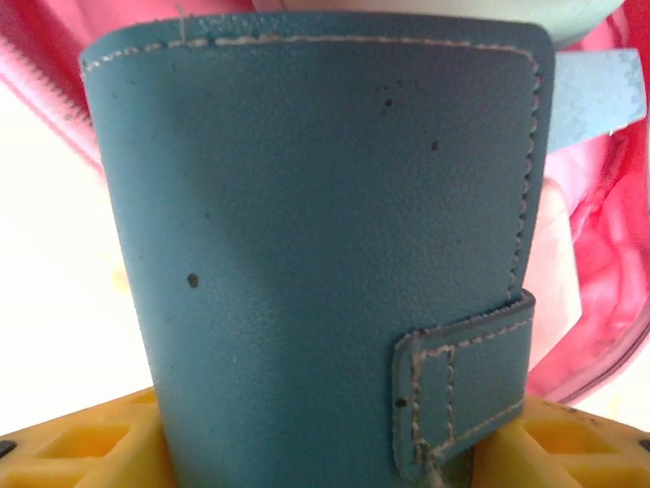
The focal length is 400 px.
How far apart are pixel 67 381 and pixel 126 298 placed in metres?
0.04

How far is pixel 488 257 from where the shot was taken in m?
0.06

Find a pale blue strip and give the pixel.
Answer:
[599,97]

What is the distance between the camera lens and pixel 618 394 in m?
0.32

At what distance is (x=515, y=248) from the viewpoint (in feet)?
0.21

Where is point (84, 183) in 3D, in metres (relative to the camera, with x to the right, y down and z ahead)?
(-0.087, -0.023, 0.143)

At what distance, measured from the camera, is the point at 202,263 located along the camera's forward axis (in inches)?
2.05

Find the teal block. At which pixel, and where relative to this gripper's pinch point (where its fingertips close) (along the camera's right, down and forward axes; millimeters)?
(305, 234), offset (-3, -37, -43)

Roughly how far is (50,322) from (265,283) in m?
0.13

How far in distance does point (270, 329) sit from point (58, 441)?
0.04 m

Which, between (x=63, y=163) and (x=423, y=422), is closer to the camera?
(x=423, y=422)

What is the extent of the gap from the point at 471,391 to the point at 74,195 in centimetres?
14.4

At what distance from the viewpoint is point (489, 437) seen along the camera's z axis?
70 mm

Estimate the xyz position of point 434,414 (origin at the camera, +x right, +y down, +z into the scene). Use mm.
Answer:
(17, 25, 61)

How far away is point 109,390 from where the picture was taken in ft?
0.49

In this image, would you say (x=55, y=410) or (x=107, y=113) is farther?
(x=55, y=410)

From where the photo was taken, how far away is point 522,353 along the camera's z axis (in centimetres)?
6.7

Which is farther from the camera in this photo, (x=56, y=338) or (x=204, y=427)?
(x=56, y=338)

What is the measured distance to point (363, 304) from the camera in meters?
0.05
